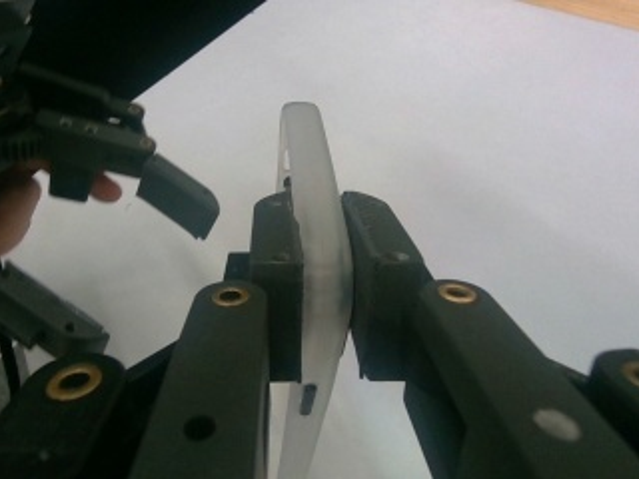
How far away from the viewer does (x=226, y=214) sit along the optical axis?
342mm

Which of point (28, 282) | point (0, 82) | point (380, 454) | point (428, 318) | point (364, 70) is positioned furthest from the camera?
point (364, 70)

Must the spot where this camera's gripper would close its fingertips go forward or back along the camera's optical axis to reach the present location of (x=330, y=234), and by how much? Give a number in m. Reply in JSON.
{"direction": "back", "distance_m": 0.018}

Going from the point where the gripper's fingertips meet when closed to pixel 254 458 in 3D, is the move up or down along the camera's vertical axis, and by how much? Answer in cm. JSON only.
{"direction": "down", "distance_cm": 1.7}

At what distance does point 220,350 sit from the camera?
61 millimetres

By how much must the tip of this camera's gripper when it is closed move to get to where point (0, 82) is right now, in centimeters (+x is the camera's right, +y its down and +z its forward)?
(-12.3, -6.7, 4.5)

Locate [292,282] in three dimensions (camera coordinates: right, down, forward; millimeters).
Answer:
(-5, 8, 78)

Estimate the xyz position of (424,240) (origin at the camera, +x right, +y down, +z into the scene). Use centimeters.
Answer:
(6.5, 0.1, 27.9)

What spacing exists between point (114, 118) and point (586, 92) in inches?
11.79

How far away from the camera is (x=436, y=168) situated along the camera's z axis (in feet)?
1.008

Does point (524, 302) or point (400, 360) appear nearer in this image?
point (400, 360)

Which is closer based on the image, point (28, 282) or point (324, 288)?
point (324, 288)

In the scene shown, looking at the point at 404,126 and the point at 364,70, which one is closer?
the point at 404,126

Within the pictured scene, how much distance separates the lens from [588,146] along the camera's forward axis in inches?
11.14

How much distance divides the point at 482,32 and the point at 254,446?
401mm

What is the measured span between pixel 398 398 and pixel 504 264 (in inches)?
3.84

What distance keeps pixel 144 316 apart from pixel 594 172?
0.311 meters

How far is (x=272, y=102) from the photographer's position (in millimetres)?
400

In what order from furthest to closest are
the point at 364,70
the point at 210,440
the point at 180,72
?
the point at 180,72
the point at 364,70
the point at 210,440

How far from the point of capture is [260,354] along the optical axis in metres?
0.061

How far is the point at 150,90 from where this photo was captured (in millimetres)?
474

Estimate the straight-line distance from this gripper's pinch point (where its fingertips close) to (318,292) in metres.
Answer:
0.024

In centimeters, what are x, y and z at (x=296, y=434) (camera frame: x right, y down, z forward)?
(-0.6, 5.1, 11.3)

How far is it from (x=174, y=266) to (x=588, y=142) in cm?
29.4

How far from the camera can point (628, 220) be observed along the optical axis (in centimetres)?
25.1

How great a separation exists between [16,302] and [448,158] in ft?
0.882

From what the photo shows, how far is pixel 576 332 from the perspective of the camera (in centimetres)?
22.7
